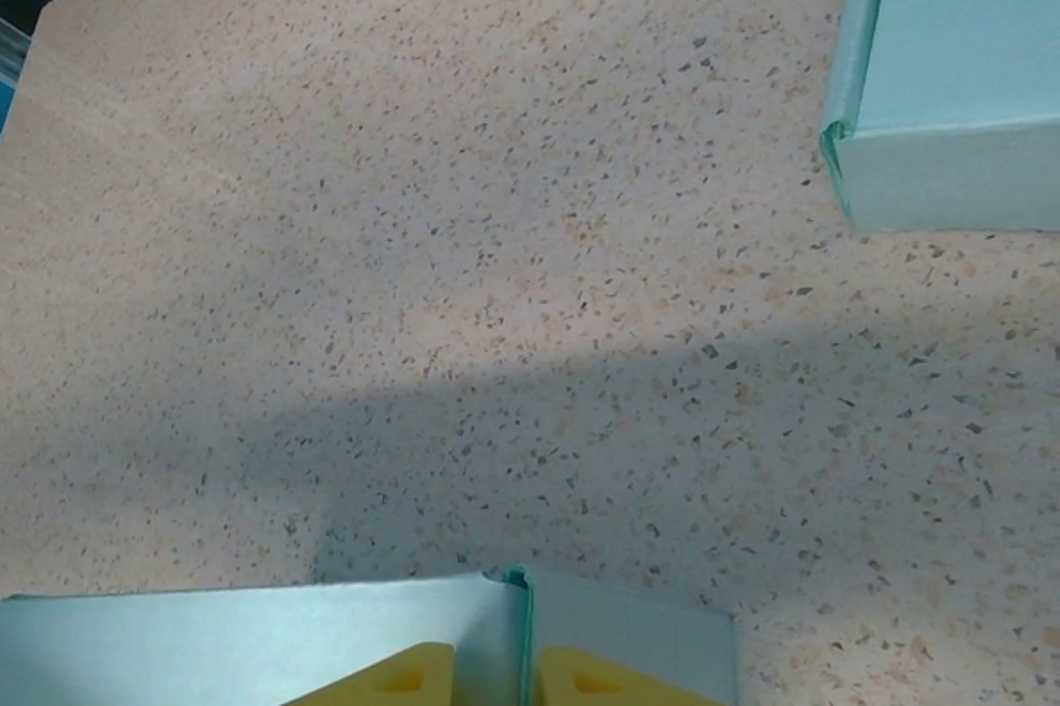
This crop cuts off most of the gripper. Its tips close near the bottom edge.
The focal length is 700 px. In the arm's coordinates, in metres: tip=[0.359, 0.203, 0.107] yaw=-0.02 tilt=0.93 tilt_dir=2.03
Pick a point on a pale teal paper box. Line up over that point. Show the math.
Pale teal paper box: at (942, 102)
Going straight down, the gripper lands at: (501, 683)
Offset right in the picture ≈ 0.070 m
Offset up in the picture ≈ 0.107 m
Picture right, in the arm's axes = (cos(yaw), sin(yaw)) = (cos(-0.02), sin(-0.02)) = (1.000, -0.020)
Picture up, in the arm's axes = (-sin(yaw), cos(yaw)) = (0.020, 1.000)
Move = offset right × picture right + offset up × picture up = 0.070 × (1.000, -0.020) + 0.107 × (0.020, 1.000) = (0.072, 0.106) m
New position = tip + move = (0.359, 0.203) + (0.072, 0.106) = (0.431, 0.309) m
Length of the move = √(0.072² + 0.106²) = 0.128 m
Lined up before moving (within 0.02 m)? 0.128 ≥ 0.02, so no
